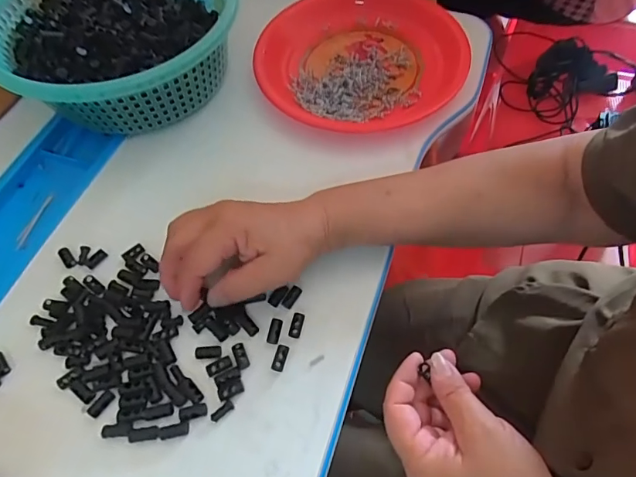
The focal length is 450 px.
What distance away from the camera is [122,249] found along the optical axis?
1.364 ft

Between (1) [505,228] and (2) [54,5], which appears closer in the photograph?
(1) [505,228]

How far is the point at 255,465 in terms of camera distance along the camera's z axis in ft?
1.062

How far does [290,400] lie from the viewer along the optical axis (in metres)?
0.342

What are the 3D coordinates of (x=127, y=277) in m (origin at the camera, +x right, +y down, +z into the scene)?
(-0.158, 0.031, 0.399)

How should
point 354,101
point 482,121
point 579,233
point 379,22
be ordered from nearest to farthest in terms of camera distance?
point 579,233, point 354,101, point 379,22, point 482,121

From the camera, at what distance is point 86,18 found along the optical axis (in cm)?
46.4

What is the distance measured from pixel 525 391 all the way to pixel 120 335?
1.111 ft

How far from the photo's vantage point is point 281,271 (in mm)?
339

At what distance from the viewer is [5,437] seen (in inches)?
13.85

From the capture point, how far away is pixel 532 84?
732 mm

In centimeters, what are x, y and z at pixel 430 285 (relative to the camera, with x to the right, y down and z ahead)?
(13.0, 5.2, 51.2)

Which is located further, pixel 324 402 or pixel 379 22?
pixel 379 22

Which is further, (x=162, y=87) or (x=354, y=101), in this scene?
(x=354, y=101)

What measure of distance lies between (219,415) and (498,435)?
0.617ft

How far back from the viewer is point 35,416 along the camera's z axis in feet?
1.168

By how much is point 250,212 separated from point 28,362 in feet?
0.672

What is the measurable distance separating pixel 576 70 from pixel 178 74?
0.665 m

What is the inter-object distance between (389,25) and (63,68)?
1.184 feet

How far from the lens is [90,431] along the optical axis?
0.344 metres

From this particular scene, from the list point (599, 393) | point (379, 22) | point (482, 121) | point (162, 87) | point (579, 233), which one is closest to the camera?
point (599, 393)

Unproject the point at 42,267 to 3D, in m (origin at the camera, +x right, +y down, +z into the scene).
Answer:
(-0.233, 0.022, 0.412)

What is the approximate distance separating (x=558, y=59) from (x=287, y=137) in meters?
0.566
